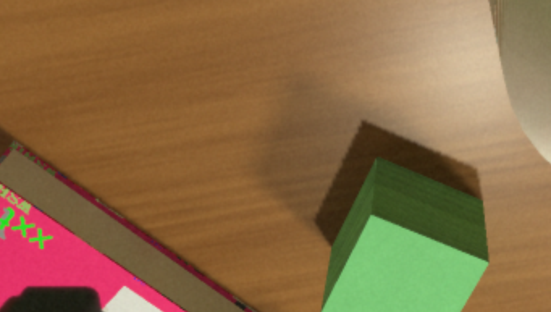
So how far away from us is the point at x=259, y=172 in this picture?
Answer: 13.4 inches
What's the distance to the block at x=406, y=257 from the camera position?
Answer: 11.9 inches
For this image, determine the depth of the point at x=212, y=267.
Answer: 14.2 inches
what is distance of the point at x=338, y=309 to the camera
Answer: 12.3 inches
